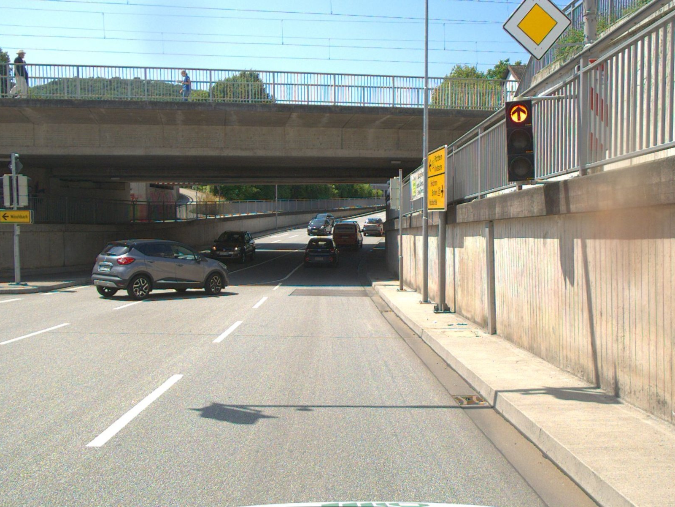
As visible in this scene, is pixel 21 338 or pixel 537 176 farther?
pixel 21 338

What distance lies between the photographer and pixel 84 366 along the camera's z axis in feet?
28.6

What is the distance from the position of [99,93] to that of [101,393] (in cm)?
2038

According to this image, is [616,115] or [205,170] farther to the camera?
[205,170]

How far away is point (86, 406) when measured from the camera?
654cm

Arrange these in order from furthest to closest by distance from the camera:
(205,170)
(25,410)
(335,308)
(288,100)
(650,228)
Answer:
(205,170) → (288,100) → (335,308) → (25,410) → (650,228)

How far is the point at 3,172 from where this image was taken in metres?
36.3

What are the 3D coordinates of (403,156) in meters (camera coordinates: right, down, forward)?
(2.91, -4.06, 30.04)

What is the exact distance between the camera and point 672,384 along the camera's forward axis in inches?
218

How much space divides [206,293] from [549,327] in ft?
43.9

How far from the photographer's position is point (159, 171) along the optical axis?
3834 cm

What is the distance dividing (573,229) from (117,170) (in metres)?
34.1

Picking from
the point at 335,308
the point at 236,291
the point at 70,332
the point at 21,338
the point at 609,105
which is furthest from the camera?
the point at 236,291

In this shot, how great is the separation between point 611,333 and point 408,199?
16.6 meters

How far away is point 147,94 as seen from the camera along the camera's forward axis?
83.6ft

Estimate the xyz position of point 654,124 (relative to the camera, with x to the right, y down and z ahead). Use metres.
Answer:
(2.76, -1.07, 5.91)

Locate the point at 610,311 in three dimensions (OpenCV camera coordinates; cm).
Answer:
(268, 54, 669)

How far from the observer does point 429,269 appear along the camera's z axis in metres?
18.0

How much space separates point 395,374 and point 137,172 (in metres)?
32.5

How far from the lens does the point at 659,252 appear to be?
5660 millimetres

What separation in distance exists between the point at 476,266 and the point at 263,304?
22.8 feet

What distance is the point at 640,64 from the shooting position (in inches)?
240
